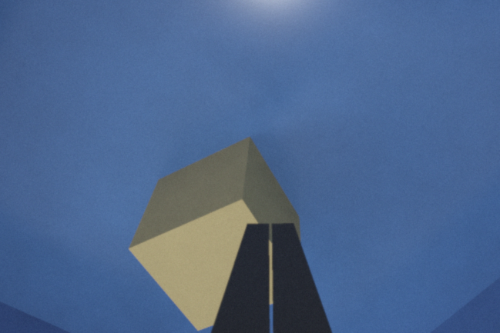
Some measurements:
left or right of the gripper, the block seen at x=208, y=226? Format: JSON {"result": "left"}
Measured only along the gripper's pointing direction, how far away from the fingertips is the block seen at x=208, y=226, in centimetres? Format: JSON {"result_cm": 1.1}
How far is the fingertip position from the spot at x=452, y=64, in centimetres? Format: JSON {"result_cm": 9.6}
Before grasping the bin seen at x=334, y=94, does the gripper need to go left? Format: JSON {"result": false}
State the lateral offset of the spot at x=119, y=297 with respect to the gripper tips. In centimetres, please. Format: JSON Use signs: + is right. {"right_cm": -7.6}
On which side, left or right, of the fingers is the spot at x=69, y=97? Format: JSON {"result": "left"}
